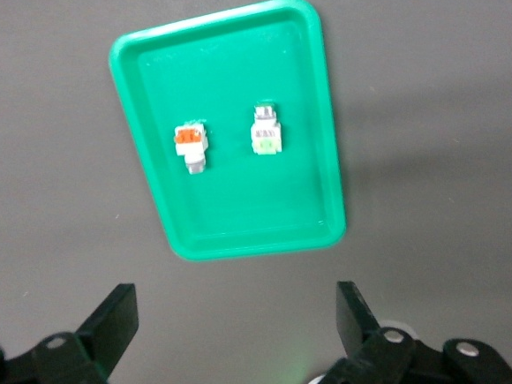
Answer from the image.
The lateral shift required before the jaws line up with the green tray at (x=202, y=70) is 64 mm to the left.
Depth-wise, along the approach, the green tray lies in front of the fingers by 297 mm.
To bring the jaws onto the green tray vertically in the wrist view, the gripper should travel 175 mm up.
